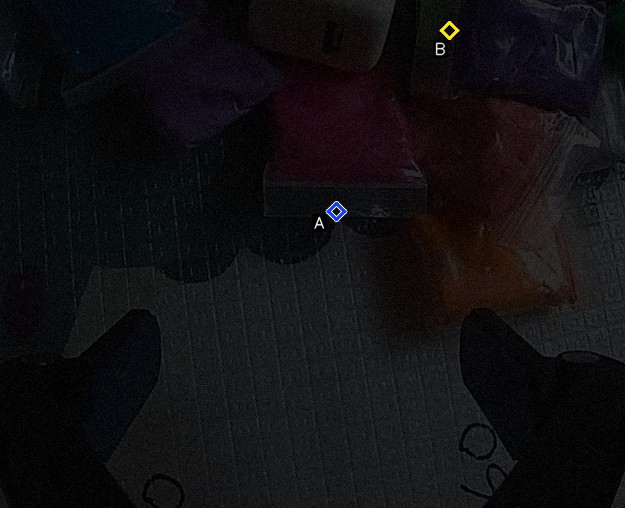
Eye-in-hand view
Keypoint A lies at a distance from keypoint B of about 66mm.
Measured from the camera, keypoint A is 205mm away.
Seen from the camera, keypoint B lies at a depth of 204mm.
